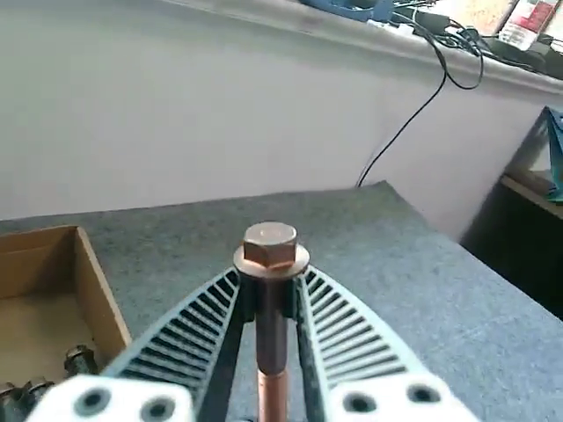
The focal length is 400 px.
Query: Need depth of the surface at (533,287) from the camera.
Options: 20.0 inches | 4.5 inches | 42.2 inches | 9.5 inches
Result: 42.2 inches
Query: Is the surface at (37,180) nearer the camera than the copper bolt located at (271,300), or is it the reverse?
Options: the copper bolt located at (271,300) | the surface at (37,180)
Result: the copper bolt located at (271,300)
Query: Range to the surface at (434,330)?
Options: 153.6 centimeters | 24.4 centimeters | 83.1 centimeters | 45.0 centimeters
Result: 45.0 centimeters
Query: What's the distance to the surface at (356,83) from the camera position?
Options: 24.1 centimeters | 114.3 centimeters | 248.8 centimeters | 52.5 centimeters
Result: 52.5 centimeters
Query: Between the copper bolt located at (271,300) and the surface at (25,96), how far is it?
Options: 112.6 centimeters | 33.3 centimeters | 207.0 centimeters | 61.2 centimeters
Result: 33.3 centimeters
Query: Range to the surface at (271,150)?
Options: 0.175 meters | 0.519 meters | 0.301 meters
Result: 0.519 meters
